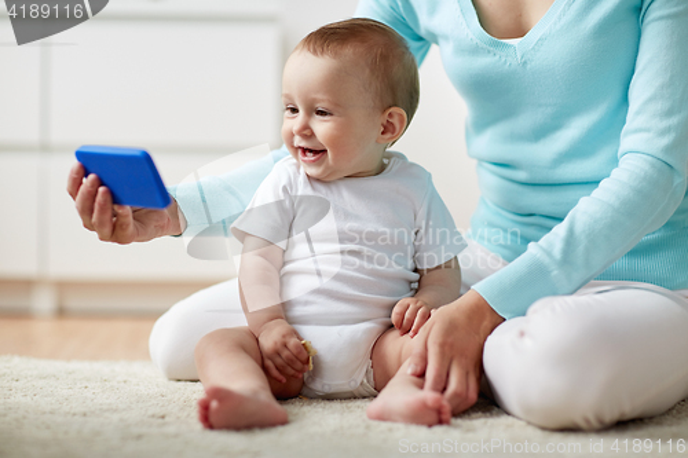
Prompt: Which is farther out, the blue smartphone near 125,175 or point 685,230? Tell me briefly.
Response: Looks like point 685,230.

Prompt: Which is farther out, point 369,220 or point 430,362? Tell me briefly.
Response: Looks like point 369,220.

Prompt: Which is farther out, point 520,392 or the white baby bodysuit near 350,255? Tell me briefly.
Response: Looks like the white baby bodysuit near 350,255.

Prompt: Compute the depth of the baby near 336,245 in camera coordinates. Measure in cm. Tell me briefly.
Response: Approximately 112.9 centimetres.

Prompt: What distance separates the baby near 336,245 from the blue smartphone near 125,175? Measure in cm. Tell me briefly.
Response: 26.2 centimetres

Prompt: I'm wondering how far point 369,220 is from the white baby bodysuit near 350,255. Measure in cm. Tell me briefly.
Response: The distance is about 4.9 centimetres.

